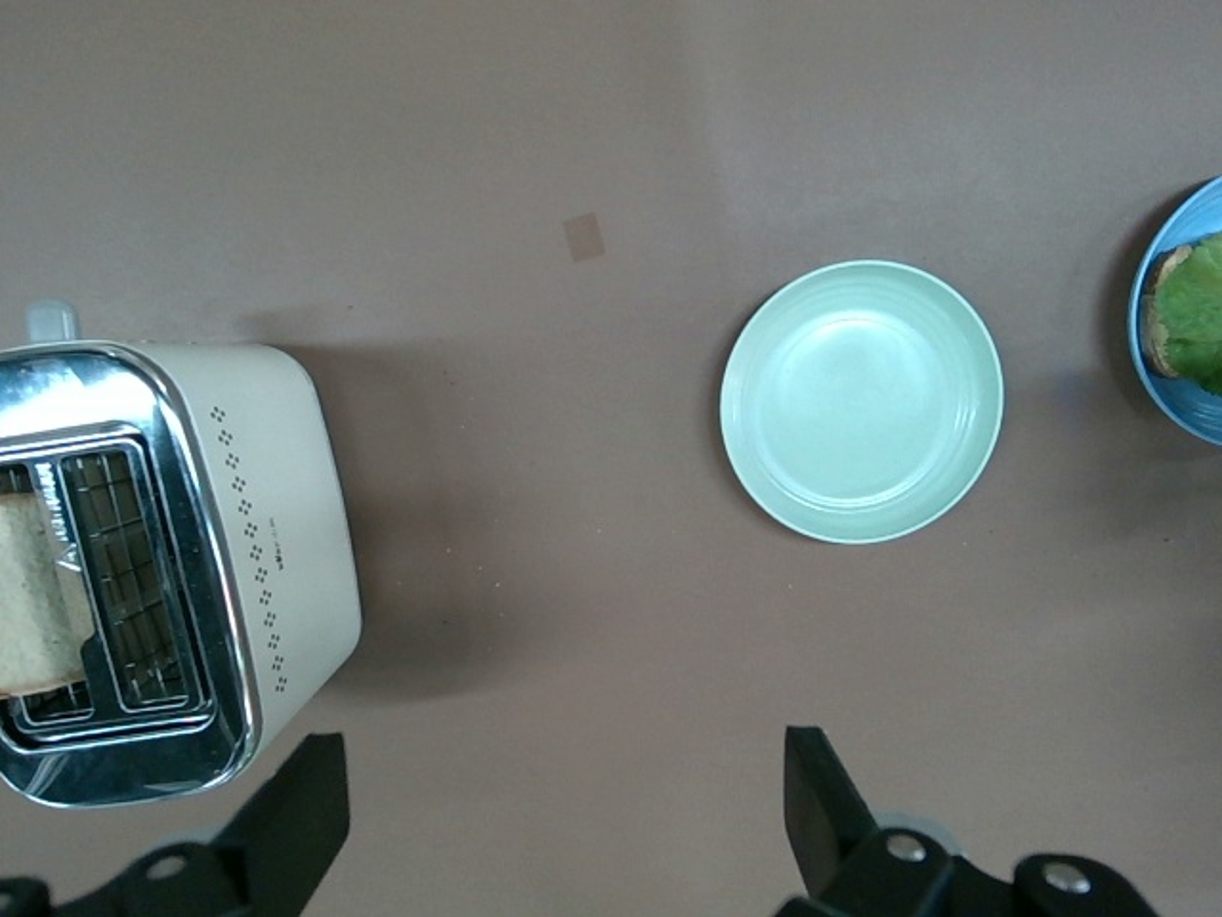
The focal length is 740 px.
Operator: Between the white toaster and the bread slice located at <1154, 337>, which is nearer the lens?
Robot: the white toaster
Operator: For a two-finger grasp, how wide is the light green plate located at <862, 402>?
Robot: about 20.0 cm
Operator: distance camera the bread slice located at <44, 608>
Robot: about 38.0 cm
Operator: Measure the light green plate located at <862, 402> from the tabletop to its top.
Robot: about 1.6 cm
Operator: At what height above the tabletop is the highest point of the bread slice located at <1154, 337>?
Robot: about 2.1 cm
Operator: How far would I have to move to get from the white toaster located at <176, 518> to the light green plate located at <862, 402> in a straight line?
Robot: about 44.0 cm
